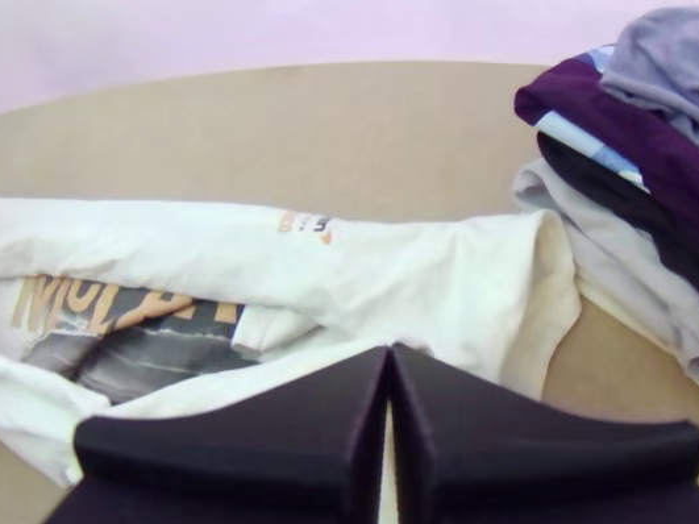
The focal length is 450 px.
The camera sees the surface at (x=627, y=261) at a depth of 21.9 cm.
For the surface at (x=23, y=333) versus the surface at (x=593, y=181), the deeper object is the surface at (x=23, y=333).
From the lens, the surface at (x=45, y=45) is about 59.5 cm away.
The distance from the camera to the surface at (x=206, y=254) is 29.9 cm.
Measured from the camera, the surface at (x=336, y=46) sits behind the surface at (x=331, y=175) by 18.7 cm.
